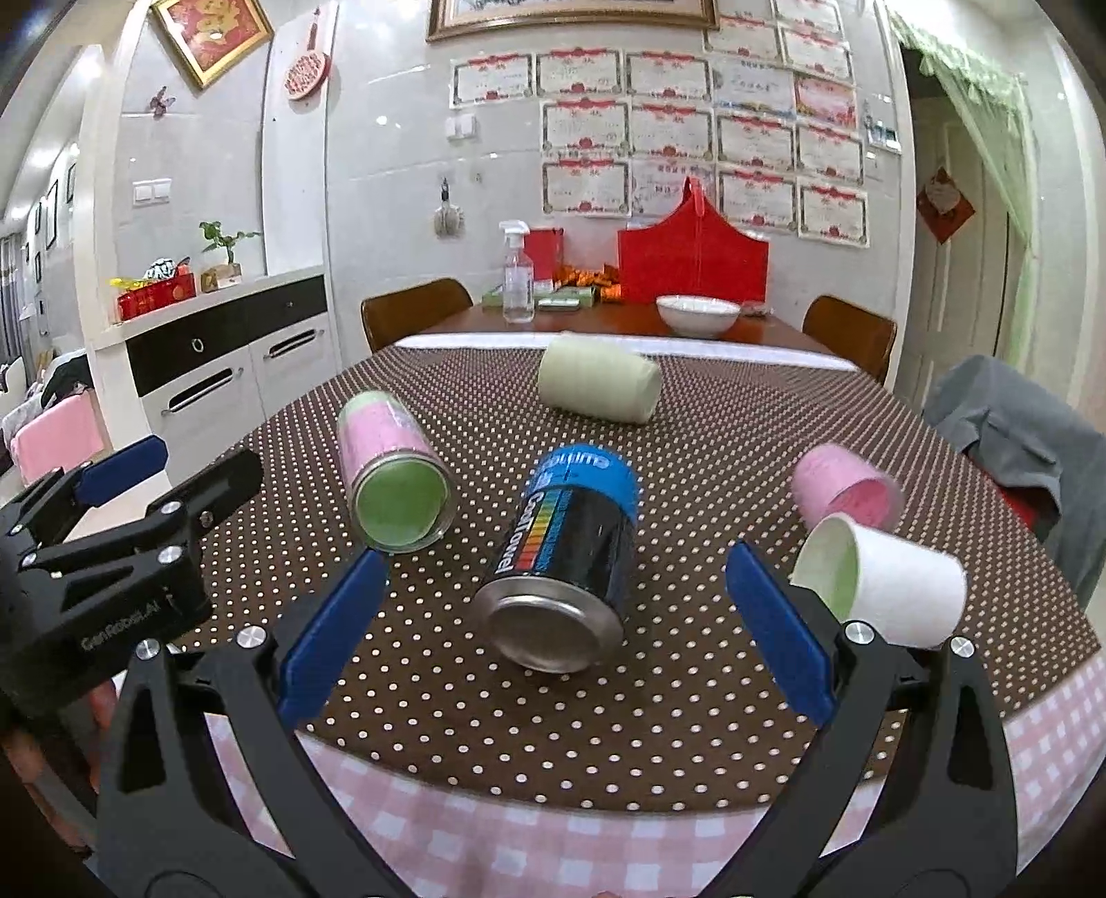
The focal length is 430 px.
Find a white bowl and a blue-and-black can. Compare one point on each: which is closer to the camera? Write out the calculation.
White bowl: pixel (697, 315), depth ≈ 71.0 cm
Blue-and-black can: pixel (571, 553), depth ≈ 16.1 cm
Comparison: 16.1 < 71.0
Closer to the camera: blue-and-black can
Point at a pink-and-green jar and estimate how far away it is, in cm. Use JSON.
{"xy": [395, 477], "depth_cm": 23.2}
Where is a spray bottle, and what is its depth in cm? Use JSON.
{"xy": [517, 273], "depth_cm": 83.8}
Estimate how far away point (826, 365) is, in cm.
59.2
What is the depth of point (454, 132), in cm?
111.7
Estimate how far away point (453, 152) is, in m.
1.148
